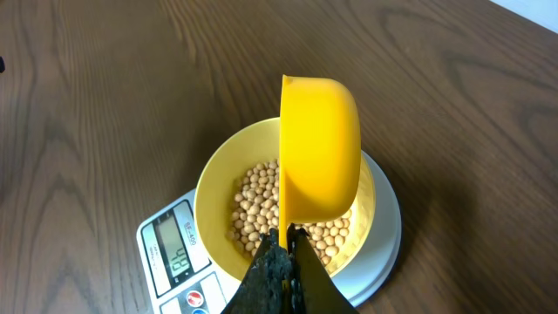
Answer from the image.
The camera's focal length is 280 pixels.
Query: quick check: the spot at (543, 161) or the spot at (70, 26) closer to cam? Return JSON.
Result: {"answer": "spot at (543, 161)"}
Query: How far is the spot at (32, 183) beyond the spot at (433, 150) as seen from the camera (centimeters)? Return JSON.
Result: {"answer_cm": 8.0}
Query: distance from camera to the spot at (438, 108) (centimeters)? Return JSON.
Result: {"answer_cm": 28.5}
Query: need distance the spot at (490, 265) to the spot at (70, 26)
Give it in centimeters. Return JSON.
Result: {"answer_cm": 69.9}
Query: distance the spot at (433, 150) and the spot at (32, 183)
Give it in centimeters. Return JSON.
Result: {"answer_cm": 45.8}
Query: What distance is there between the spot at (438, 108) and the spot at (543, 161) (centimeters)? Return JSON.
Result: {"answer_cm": 9.5}
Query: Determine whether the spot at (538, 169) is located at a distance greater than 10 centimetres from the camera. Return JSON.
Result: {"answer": true}
